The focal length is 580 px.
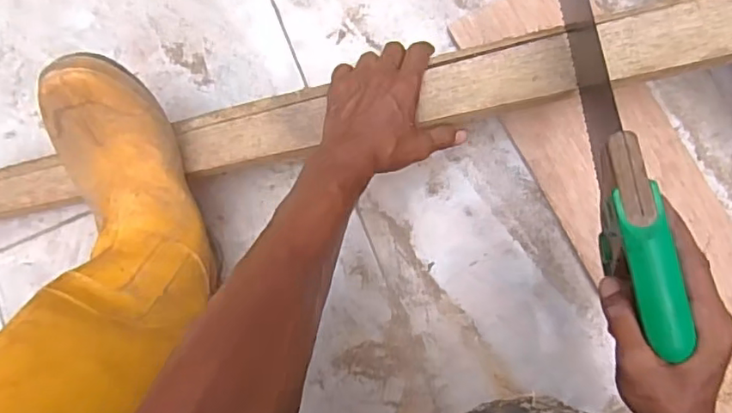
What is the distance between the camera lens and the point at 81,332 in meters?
0.393

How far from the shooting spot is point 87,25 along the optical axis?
26.73 inches

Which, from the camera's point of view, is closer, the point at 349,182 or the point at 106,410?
the point at 106,410

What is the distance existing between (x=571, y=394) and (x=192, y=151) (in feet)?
1.445

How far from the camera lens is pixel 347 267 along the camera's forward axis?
2.041 ft

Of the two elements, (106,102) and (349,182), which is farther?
(106,102)

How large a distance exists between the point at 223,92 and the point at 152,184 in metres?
0.175

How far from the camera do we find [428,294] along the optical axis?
607 mm

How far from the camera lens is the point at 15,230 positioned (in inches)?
27.01

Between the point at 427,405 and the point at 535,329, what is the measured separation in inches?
5.30

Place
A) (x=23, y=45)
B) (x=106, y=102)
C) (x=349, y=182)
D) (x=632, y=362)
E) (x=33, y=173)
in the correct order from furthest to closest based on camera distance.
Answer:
(x=23, y=45), (x=33, y=173), (x=106, y=102), (x=349, y=182), (x=632, y=362)

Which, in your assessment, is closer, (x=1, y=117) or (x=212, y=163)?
(x=212, y=163)

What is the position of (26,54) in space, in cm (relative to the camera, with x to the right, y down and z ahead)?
(-38.3, -17.6, 68.9)

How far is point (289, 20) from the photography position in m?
0.640

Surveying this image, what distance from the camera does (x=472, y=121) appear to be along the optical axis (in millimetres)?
612

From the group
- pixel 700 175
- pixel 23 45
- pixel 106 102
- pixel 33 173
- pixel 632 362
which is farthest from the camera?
pixel 23 45

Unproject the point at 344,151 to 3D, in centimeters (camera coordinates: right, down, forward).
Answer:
(-1.5, -4.3, 44.0)

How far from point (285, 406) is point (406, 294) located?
0.285m

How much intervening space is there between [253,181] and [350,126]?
21.6cm

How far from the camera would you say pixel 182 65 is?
0.658 m

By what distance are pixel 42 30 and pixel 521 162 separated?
563 millimetres

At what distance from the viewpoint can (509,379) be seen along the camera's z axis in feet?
1.909

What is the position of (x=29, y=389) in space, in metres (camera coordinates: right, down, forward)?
(-0.177, 0.095, 0.342)
